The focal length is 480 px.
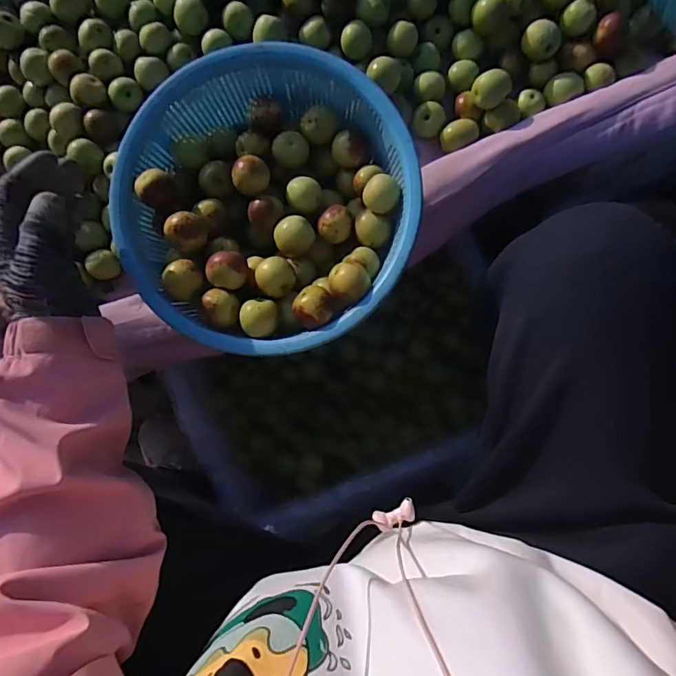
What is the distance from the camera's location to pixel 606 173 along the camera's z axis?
0.57 meters

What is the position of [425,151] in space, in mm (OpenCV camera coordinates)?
(89, -191, 494)

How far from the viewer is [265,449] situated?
641 millimetres

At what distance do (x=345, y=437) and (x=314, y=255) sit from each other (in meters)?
0.26

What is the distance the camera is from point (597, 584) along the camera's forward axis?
32.5cm

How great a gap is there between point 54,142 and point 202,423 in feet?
1.18

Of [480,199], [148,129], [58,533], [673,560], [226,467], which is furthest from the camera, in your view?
[226,467]

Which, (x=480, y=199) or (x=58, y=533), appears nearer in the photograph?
(x=58, y=533)

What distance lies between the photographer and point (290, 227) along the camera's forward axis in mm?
437

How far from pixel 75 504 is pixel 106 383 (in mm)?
78

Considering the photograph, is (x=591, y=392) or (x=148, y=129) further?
(x=148, y=129)

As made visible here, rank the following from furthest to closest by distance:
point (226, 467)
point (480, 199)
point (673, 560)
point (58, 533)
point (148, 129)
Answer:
1. point (226, 467)
2. point (480, 199)
3. point (148, 129)
4. point (673, 560)
5. point (58, 533)

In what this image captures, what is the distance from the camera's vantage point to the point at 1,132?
50.1cm

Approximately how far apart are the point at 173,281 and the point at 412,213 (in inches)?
8.40

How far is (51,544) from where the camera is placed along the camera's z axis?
0.30m

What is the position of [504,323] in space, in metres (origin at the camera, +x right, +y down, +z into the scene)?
(0.137, -0.012, 0.398)

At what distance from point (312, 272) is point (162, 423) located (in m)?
0.52

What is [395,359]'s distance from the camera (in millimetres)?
646

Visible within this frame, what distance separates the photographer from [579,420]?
13.85 inches

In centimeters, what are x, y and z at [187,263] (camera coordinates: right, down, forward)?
(-13.1, -6.4, 42.0)

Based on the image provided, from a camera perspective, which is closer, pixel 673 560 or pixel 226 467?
pixel 673 560

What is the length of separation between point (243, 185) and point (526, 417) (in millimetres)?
314

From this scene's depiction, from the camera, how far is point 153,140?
1.440 ft
